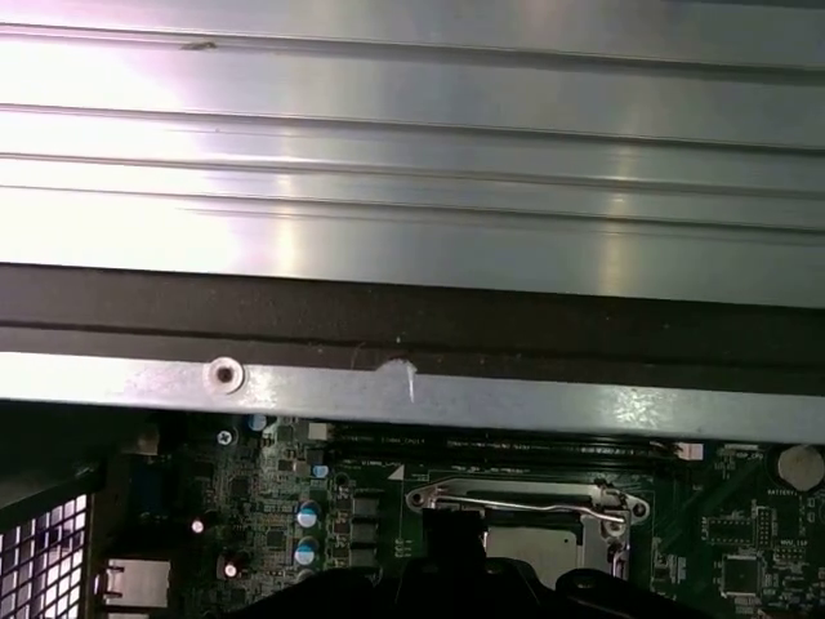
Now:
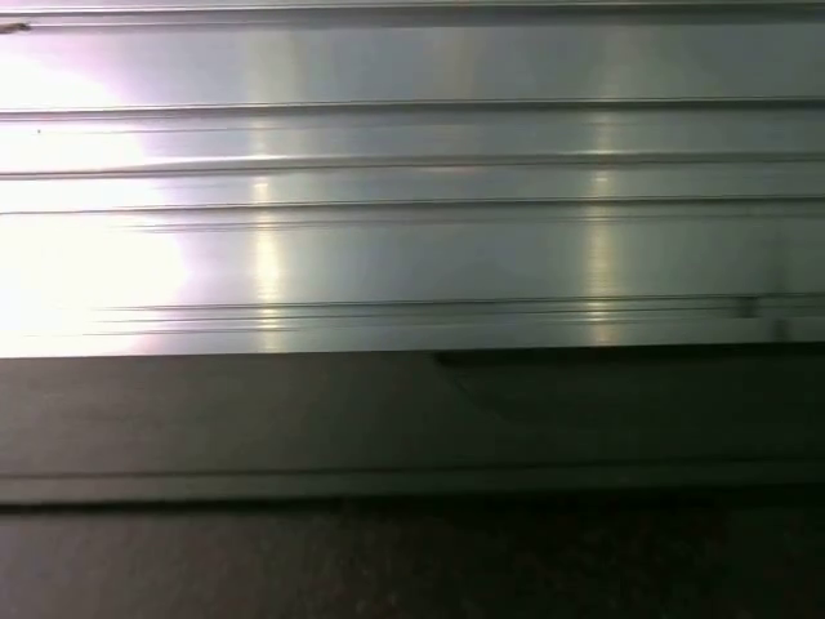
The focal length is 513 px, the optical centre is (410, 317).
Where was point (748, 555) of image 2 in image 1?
[802, 521]
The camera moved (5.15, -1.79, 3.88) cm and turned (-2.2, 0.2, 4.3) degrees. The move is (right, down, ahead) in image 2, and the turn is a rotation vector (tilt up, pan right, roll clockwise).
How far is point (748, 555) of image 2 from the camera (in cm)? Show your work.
Match in image 1: (802, 521)
Lens distortion: small
With the camera's turn undone = (802, 521) rotated by (2.2, -0.2, -4.3) degrees = (807, 469)
Parallax in y = 469 - 555 = -86 px
Pixels from centre = 469 - 317 = 152 px
Depth = (focal length × move down - pixels from centre × move ahead) / parallax = (513 × (-1.79) - 152 × 3.88) / (-86) = (-918.27 - 589.76) / (-86) = -1508.03 / (-86) = 17.5 cm
